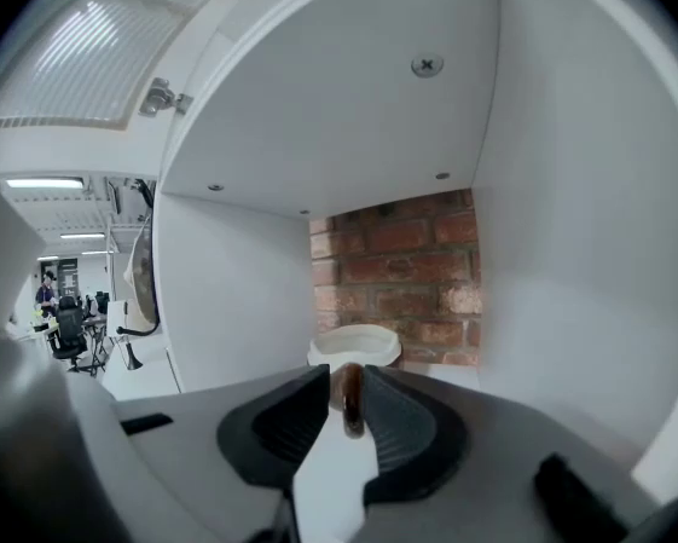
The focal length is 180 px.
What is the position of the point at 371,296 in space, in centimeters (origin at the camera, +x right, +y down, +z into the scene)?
(6.4, 5.0, 35.0)

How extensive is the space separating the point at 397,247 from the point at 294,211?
0.185m

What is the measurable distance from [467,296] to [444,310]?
44 millimetres

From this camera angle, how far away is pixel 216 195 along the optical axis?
0.533ft

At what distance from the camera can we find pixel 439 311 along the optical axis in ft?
0.932

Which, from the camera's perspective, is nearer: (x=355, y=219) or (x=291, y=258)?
(x=291, y=258)

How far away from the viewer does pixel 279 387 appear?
71 mm

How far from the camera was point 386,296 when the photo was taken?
0.334m

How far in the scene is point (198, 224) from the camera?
0.530ft

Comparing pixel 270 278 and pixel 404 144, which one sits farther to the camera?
pixel 270 278

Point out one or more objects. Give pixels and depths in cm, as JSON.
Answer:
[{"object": "brick wall", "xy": [401, 283], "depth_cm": 31.6}]

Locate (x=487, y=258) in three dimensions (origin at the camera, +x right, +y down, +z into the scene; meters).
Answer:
(0.147, -0.014, 0.151)

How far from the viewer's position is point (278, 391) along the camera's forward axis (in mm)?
67

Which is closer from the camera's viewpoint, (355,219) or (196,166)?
(196,166)

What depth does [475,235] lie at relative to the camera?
0.806 feet

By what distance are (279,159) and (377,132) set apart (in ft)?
0.242

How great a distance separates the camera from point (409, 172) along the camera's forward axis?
0.513 feet

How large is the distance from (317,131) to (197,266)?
0.545 ft
